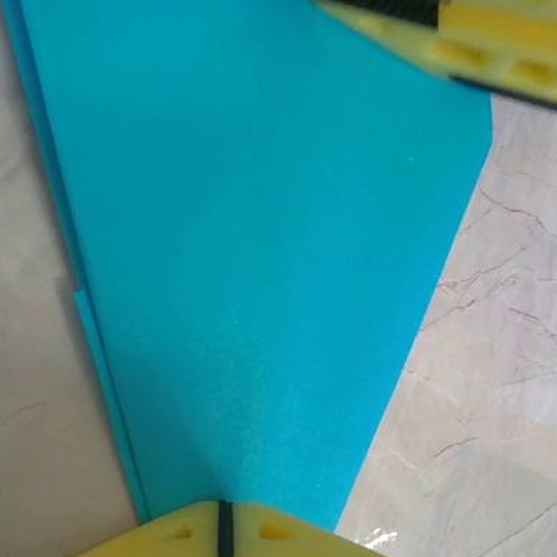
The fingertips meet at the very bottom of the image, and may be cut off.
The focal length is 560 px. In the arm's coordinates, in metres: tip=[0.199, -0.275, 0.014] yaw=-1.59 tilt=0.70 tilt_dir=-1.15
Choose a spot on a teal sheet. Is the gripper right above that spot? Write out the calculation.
Teal sheet: at (263, 179)
Where the gripper would land: (216, 528)
Error right in the picture ~ 0.007 m
Error up in the picture ~ 0.058 m
Picture right, in the arm's axes = (cos(yaw), sin(yaw)) = (cos(-1.59), sin(-1.59)) = (-0.019, -1.000)
Picture up, in the arm's axes = (-sin(yaw), cos(yaw)) = (1.000, -0.019)
Move = error right * picture right + error up * picture up = 0.007 * (-0.019, -1.000) + 0.058 * (1.000, -0.019) = (0.058, -0.008) m
Target = tip + move = (0.199, -0.275) + (0.058, -0.008) = (0.257, -0.283) m
Distance to move = sqrt(0.058**2 + (-0.008)**2) = 0.059 m
Lined up (within 0.02 m)? 0.059 >= 0.02, so no
